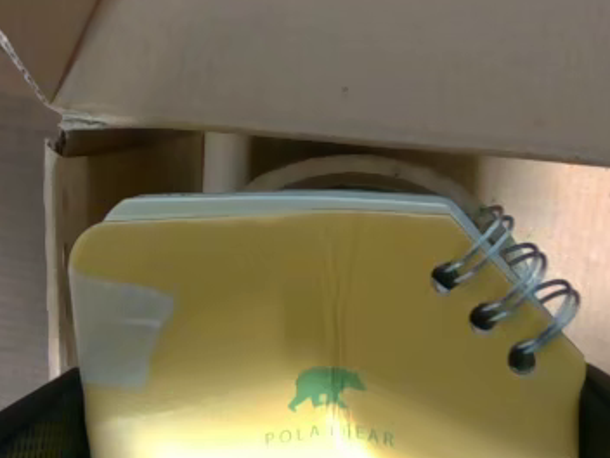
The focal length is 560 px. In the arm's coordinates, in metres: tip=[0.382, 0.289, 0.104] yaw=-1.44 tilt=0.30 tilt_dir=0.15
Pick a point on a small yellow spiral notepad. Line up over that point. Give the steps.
Small yellow spiral notepad: at (302, 394)
Where the gripper would land: (333, 410)
Gap right in the picture ≈ -0.005 m
Gap up in the picture ≈ 0.006 m
Picture right, in the arm's axes = (cos(yaw), sin(yaw)) = (cos(-1.44), sin(-1.44)) = (0.130, -0.991)
Picture up, in the arm's axes = (-sin(yaw), cos(yaw)) = (0.991, 0.130)
Move = gap right × picture right + gap up × picture up = -0.005 × (0.130, -0.991) + 0.006 × (0.991, 0.130) = (0.005, 0.006) m
Target = tip + move = (0.382, 0.289) + (0.005, 0.006) = (0.387, 0.295) m
Distance to move = √(0.005² + 0.006²) = 0.008 m
Lined up before moving (within 0.02 m)? 0.008 < 0.02, so yes
